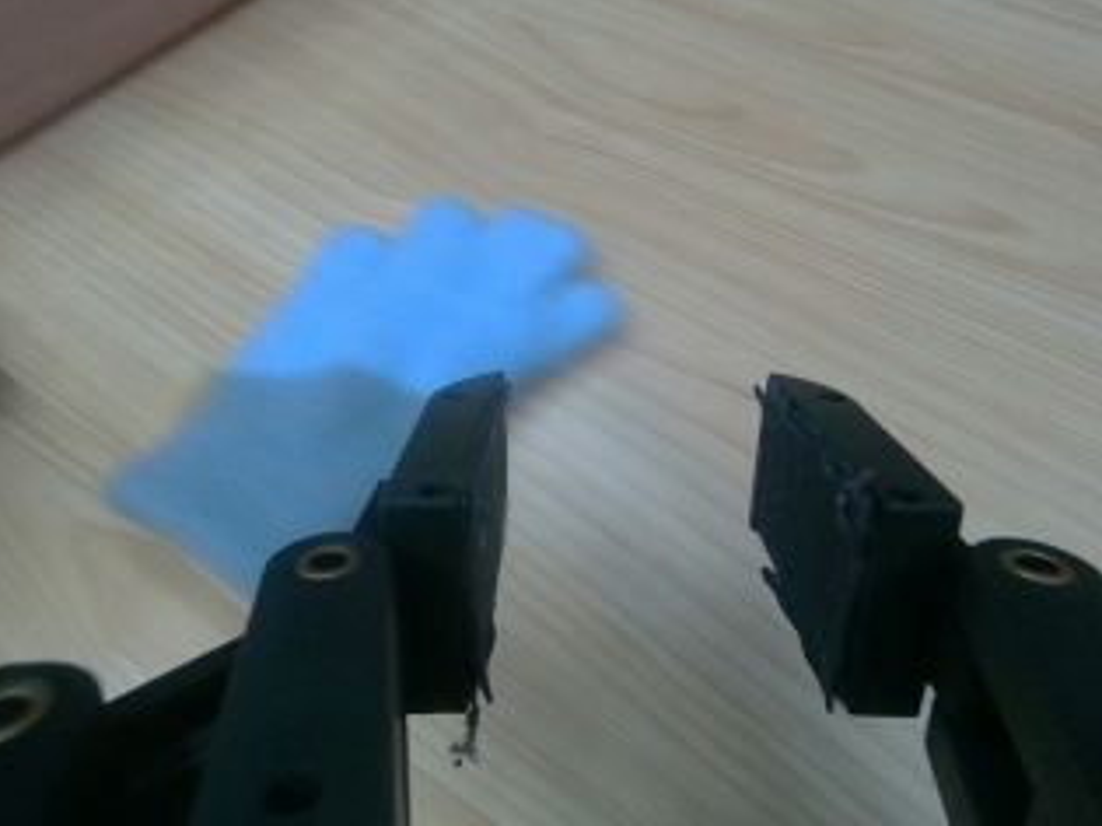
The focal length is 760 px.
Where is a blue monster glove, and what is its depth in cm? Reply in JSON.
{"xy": [439, 306], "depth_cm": 20.3}
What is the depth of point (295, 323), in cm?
20.5
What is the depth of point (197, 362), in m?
0.210
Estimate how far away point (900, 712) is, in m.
0.078
